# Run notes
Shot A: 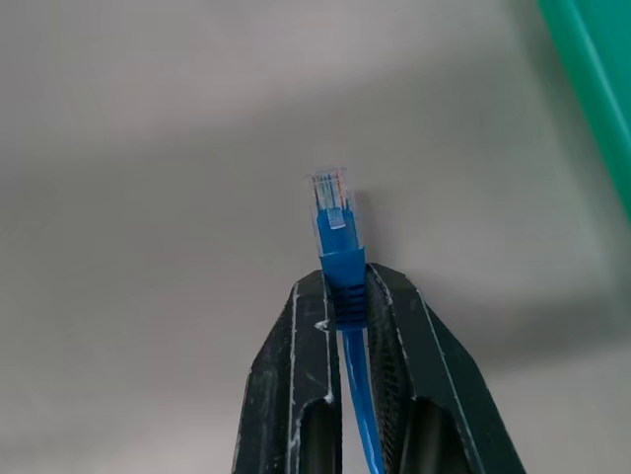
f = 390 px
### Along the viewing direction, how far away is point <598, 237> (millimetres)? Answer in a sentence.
The camera sees point <598, 237> at a depth of 99 millimetres.

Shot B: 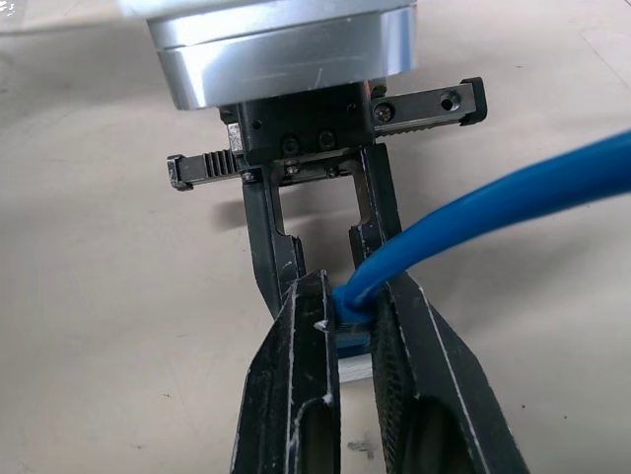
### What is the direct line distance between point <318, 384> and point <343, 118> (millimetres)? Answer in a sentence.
A string stretched from point <318, 384> to point <343, 118> would measure 77 millimetres.

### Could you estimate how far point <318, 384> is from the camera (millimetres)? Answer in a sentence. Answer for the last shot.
Along the camera's viewing axis, point <318, 384> is 61 millimetres out.

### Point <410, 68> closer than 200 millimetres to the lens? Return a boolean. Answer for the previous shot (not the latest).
True

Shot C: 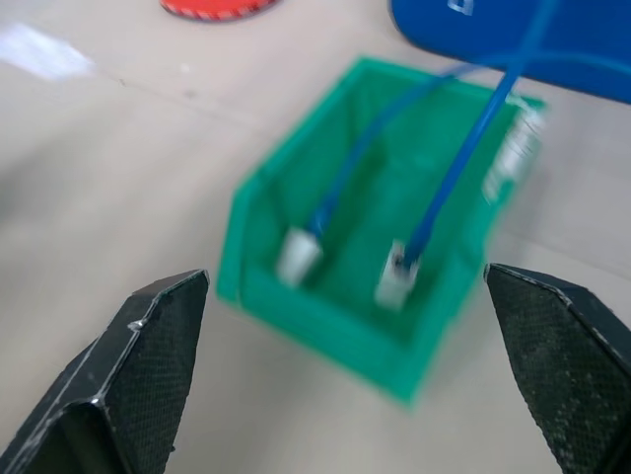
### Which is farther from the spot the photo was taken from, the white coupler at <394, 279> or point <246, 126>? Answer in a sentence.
Between the white coupler at <394, 279> and point <246, 126>, the more distant from the lens is point <246, 126>.

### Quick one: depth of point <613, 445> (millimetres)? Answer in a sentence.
The distance from the camera to point <613, 445> is 62 millimetres.

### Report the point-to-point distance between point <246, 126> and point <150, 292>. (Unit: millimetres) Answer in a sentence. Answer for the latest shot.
Point <150, 292> lies at a distance from point <246, 126> of about 276 millimetres.

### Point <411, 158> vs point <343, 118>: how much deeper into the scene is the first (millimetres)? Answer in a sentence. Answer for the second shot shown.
The depth of point <411, 158> minus the depth of point <343, 118> comes out to 41 millimetres.

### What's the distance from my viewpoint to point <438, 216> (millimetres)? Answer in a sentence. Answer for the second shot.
The z-distance from the camera to point <438, 216> is 61 millimetres.

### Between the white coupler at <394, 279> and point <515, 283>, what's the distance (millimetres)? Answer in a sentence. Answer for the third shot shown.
The Euclidean distance from the white coupler at <394, 279> to point <515, 283> measures 110 millimetres.

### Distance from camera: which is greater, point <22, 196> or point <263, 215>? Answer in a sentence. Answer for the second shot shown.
Measured from the camera, the farther of point <22, 196> and point <263, 215> is point <22, 196>.

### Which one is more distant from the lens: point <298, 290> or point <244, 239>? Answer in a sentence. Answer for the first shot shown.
Between point <244, 239> and point <298, 290>, the one that lies farther from the camera is point <244, 239>.

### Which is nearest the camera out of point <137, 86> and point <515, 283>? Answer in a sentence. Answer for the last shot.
Comparing how far point <137, 86> and point <515, 283> are from the camera, the nearer is point <515, 283>.

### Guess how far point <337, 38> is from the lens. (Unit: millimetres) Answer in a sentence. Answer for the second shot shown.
The range from the camera to point <337, 38> is 73 millimetres.

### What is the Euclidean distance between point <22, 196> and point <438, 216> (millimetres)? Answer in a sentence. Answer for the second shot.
The real-world distance between point <22, 196> and point <438, 216> is approximately 183 millimetres.

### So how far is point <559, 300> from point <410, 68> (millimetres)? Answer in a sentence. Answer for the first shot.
As the crow flies, point <559, 300> to point <410, 68> is 72 millimetres.

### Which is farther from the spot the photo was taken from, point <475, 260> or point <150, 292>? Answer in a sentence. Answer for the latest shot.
In terms of distance to the camera, between point <475, 260> and point <150, 292> the larger belongs to point <475, 260>.

